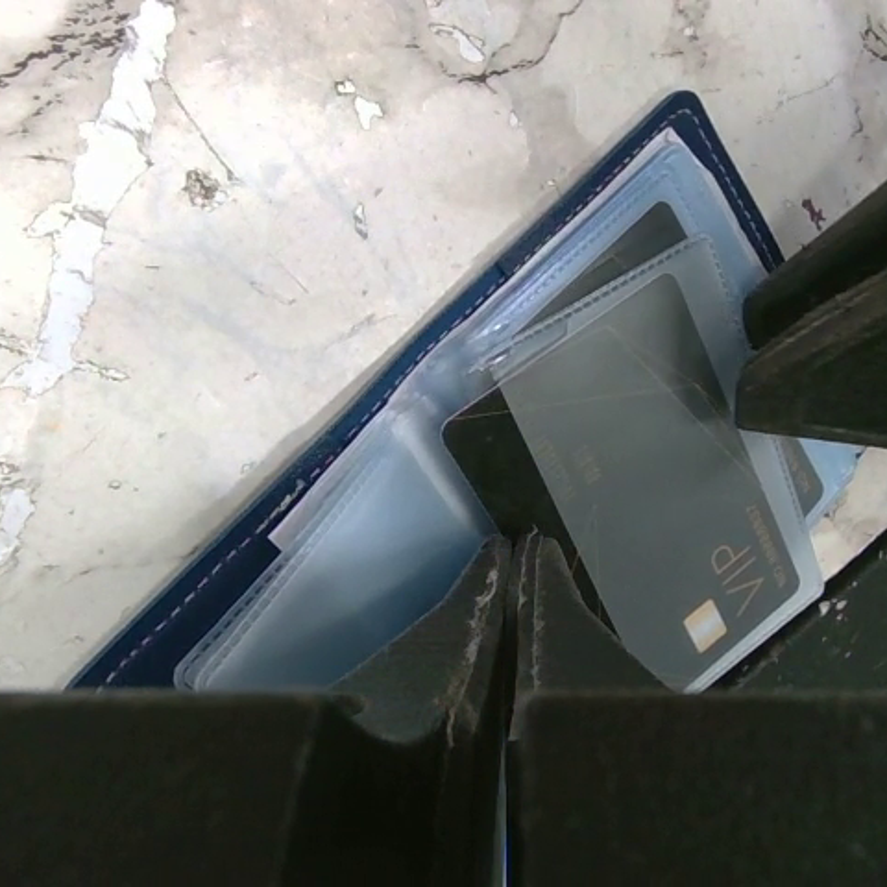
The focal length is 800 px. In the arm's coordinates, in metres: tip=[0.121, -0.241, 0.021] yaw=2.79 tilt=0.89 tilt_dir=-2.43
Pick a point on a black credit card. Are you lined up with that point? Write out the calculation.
Black credit card: at (499, 464)
Going straight down, the gripper lands at: (490, 540)
Error right in the image ≈ -0.004 m
Error up in the image ≈ 0.017 m
Image right, in the arm's axes = (cos(yaw), sin(yaw)) = (cos(2.79), sin(2.79)) = (-0.939, 0.344)
Image up, in the arm's axes = (-sin(yaw), cos(yaw)) = (-0.344, -0.939)
Move = error right × image right + error up × image up = -0.004 × (-0.939, 0.344) + 0.017 × (-0.344, -0.939) = (-0.002, -0.017) m
New position = tip + move = (0.121, -0.241) + (-0.002, -0.017) = (0.119, -0.258) m
Length of the move = √((-0.002)² + (-0.017)²) = 0.017 m
Lined up (within 0.02 m)? 0.017 < 0.02, so yes
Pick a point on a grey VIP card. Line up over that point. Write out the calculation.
Grey VIP card: at (658, 481)
Going straight down, the gripper lands at: (490, 540)
Error right in the image ≈ 0.032 m
Error up in the image ≈ 0.011 m
Image right, in the arm's axes = (cos(yaw), sin(yaw)) = (cos(2.79), sin(2.79)) = (-0.939, 0.344)
Image up, in the arm's axes = (-sin(yaw), cos(yaw)) = (-0.344, -0.939)
Move = error right × image right + error up × image up = 0.032 × (-0.939, 0.344) + 0.011 × (-0.344, -0.939) = (-0.034, 0.001) m
New position = tip + move = (0.121, -0.241) + (-0.034, 0.001) = (0.087, -0.240) m
Length of the move = √((-0.034)² + 0.001²) = 0.034 m
Lined up before moving (within 0.02 m)? 0.034 ≥ 0.02, so no
